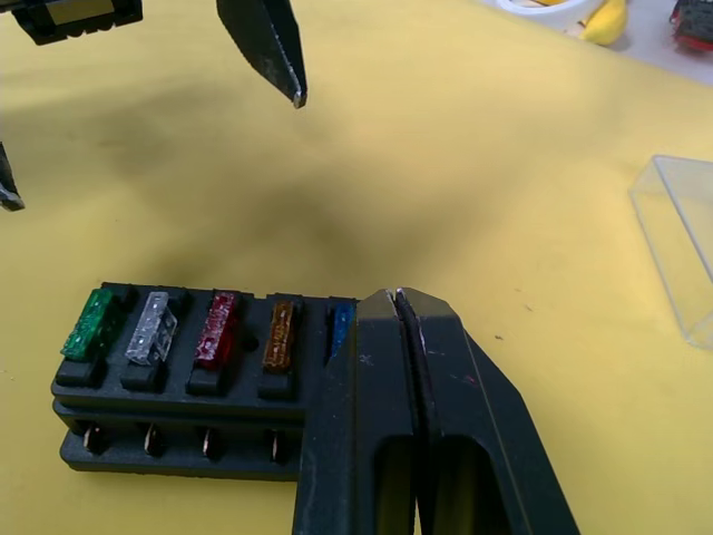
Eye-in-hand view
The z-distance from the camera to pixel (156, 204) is 19.4 centimetres.
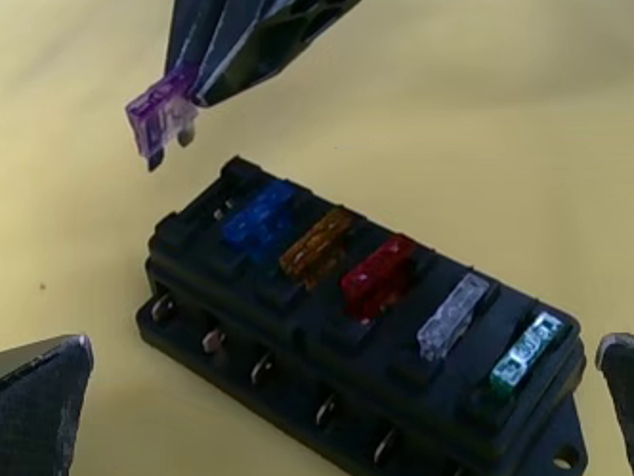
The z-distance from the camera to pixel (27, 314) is 18.2 centimetres.
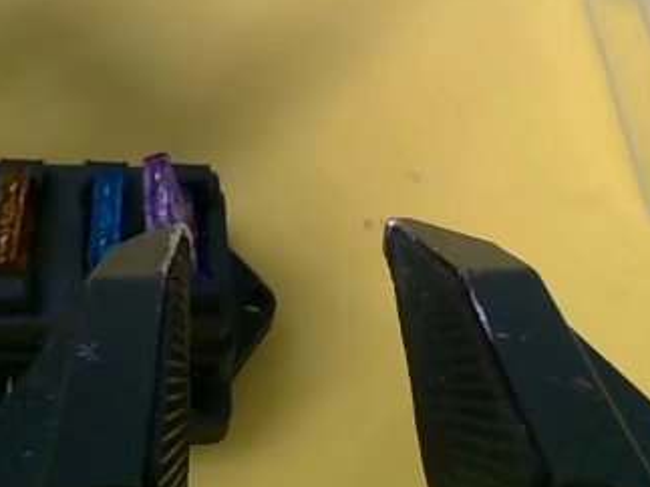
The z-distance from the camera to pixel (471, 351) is 7.4 centimetres.
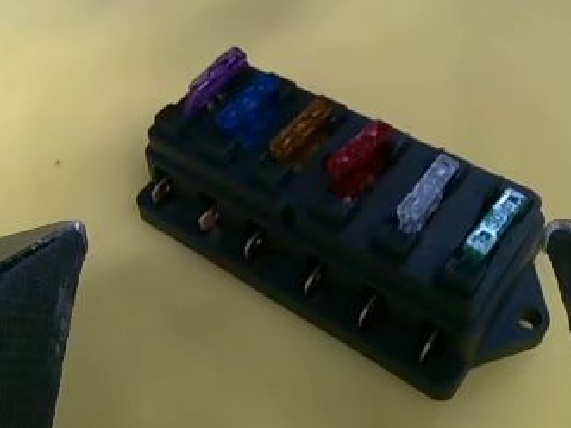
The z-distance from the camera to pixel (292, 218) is 15.8 centimetres.
